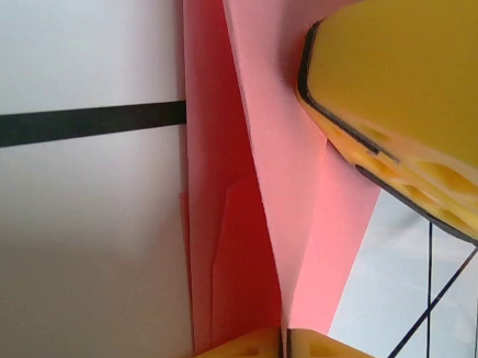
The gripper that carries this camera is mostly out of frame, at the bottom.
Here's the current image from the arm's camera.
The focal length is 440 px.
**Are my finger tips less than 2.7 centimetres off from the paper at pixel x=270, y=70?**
no

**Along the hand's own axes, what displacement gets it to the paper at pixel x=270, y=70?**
left: 0.3 centimetres, up: 5.8 centimetres, forward: 0.9 centimetres

